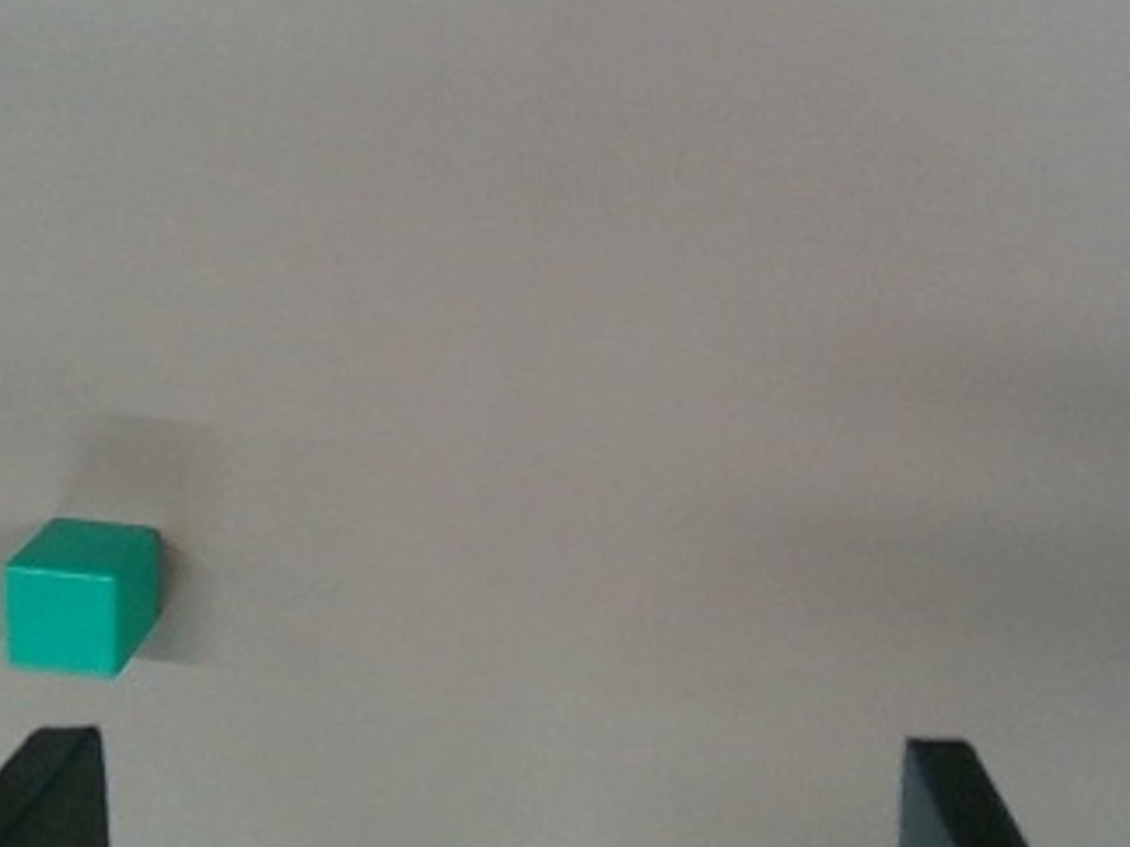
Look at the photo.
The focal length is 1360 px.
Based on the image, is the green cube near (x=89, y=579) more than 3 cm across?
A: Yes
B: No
A
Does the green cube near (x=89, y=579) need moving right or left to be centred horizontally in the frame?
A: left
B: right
B
